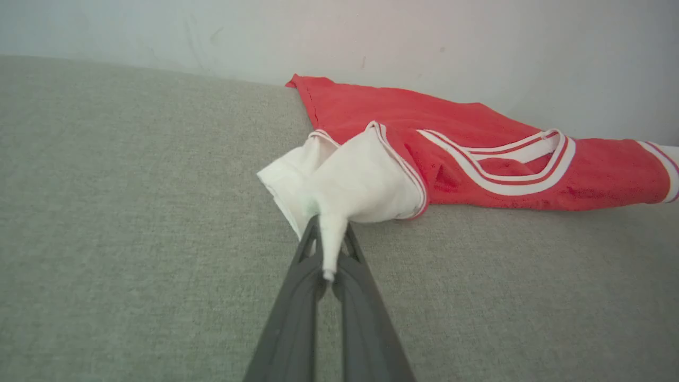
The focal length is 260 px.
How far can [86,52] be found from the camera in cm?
37.1

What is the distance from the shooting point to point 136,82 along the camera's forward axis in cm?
25.1

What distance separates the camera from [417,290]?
0.154 meters

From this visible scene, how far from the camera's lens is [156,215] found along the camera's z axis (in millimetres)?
150

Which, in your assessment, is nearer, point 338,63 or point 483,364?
point 483,364

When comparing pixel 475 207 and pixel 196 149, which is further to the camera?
pixel 475 207

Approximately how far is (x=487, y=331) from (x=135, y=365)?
0.574 feet

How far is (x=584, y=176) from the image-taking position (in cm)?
22.0

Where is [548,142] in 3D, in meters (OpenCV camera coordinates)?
(0.204, -0.041, 0.248)

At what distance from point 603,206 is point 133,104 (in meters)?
0.420

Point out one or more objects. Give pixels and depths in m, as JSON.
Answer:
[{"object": "pale wall", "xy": [371, 36], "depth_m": 0.406}]

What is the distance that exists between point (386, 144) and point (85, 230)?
0.174 m

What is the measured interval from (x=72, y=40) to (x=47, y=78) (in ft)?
0.674

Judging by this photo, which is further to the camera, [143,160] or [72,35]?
[72,35]

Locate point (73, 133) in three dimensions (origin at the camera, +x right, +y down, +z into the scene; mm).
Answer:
(-190, -37, 181)

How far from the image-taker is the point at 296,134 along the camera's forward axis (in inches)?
9.25

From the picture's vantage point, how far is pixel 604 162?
224 mm

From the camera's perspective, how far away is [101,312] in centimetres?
11.2
